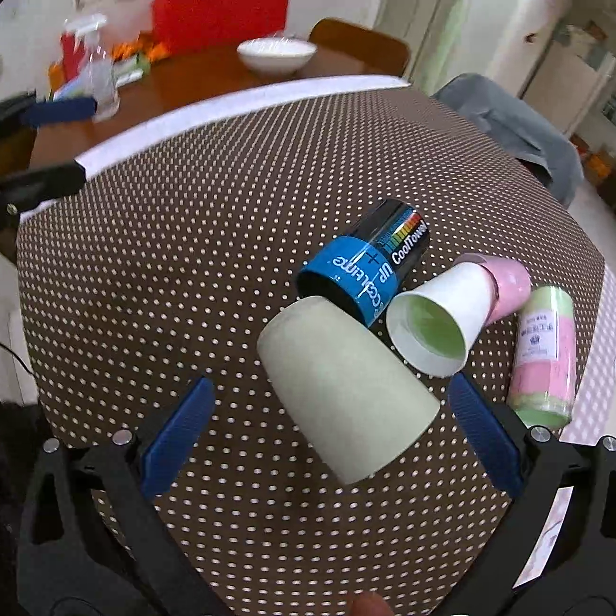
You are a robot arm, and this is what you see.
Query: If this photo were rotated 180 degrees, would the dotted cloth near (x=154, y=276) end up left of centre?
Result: No
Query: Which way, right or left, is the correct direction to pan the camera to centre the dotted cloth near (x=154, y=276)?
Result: Left
